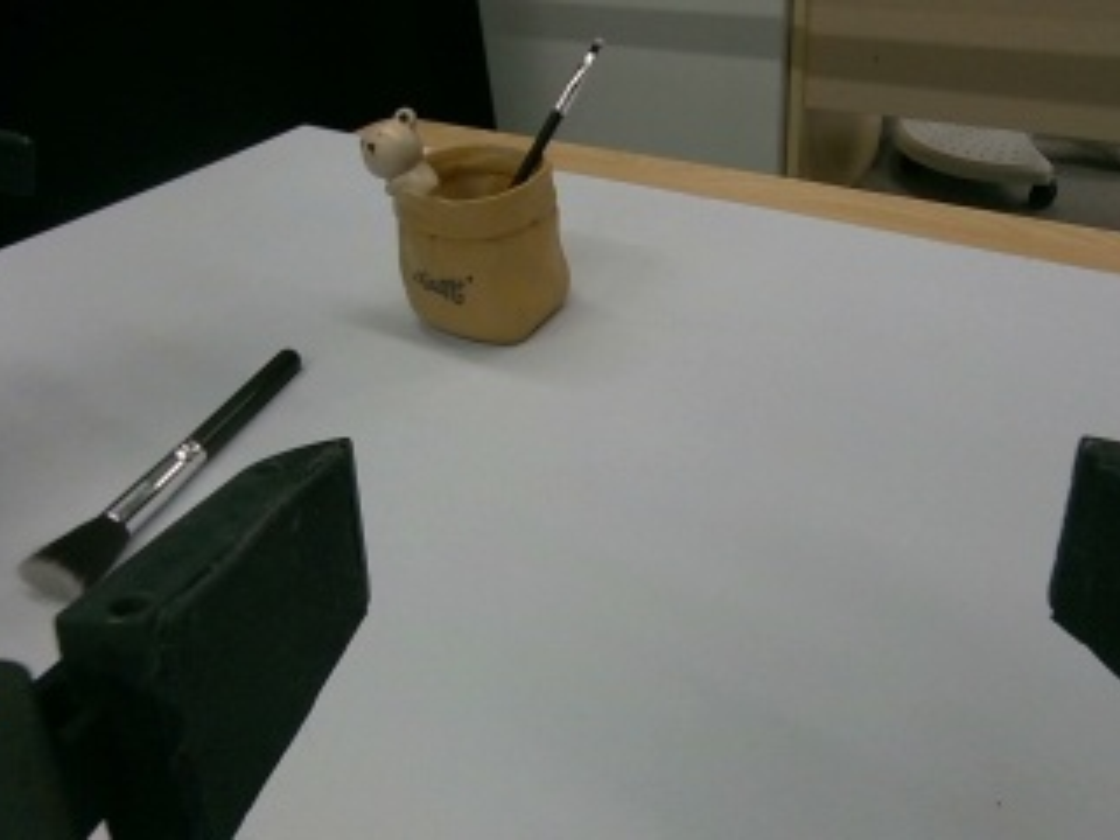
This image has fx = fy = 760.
Which way would a fan aimed from the brush near column 75, row 558 at the tan cup near column 484, row 264 push the air, right or left as seen by the camera?
A: right
B: left
A
If someone pokes the left side of the brush near column 75, row 558 from the camera's perspective, does it slide farther or closer with respect to the tan cup near column 484, row 264?
A: farther
B: closer
B
